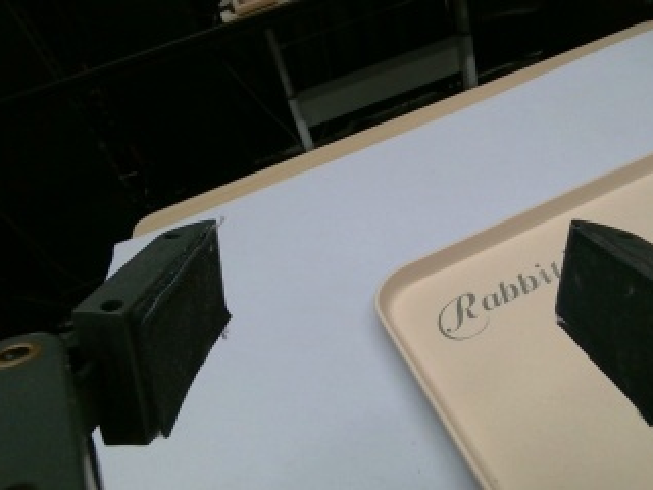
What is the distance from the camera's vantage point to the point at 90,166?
4.268 feet

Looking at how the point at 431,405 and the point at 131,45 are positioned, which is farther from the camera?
the point at 131,45

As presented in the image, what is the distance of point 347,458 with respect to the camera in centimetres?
21.4

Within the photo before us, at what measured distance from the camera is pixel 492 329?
0.807 feet

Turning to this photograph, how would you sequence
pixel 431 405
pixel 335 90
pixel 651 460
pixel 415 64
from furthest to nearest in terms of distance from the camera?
pixel 335 90 → pixel 415 64 → pixel 431 405 → pixel 651 460

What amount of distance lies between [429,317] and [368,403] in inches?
2.61

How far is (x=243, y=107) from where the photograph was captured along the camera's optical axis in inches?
66.00

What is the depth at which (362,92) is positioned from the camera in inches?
61.90

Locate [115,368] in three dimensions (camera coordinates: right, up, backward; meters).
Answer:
(-0.033, -0.019, -0.072)

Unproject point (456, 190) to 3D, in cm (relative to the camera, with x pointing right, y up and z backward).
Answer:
(11.3, 4.7, -37.7)

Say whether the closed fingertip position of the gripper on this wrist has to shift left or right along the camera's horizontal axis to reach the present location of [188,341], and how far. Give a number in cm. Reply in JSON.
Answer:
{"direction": "left", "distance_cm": 4.5}

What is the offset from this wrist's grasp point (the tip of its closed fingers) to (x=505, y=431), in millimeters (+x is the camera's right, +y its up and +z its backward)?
(64, -85, -88)

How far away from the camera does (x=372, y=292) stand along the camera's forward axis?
0.305 meters

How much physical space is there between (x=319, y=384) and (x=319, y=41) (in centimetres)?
160.3

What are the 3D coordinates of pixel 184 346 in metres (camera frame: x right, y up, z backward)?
(-0.027, -0.019, -0.086)

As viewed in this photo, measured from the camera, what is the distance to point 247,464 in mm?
229

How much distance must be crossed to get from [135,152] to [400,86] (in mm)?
897

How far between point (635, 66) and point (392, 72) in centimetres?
109.1

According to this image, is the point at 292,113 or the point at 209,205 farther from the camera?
the point at 292,113

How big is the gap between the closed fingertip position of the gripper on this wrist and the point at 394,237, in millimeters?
239

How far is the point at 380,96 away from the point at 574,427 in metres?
1.505

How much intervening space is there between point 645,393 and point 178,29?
1.511m

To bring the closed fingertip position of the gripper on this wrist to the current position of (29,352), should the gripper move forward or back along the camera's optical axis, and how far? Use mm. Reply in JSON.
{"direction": "back", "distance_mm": 42}

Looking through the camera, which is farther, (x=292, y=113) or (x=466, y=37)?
(x=292, y=113)

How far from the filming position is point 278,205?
448mm

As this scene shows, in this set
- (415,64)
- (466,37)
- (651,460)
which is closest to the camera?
(651,460)

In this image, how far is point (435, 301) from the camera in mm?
279
